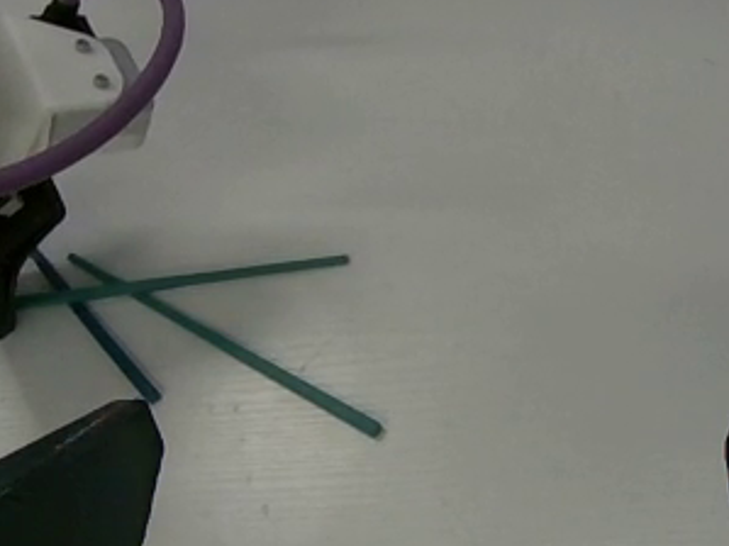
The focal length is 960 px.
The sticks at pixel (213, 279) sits 482 millimeters from the camera.
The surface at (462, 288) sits 462 millimeters from the camera.
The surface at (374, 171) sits 496 millimeters from the camera.
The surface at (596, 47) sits 508 millimeters from the camera.
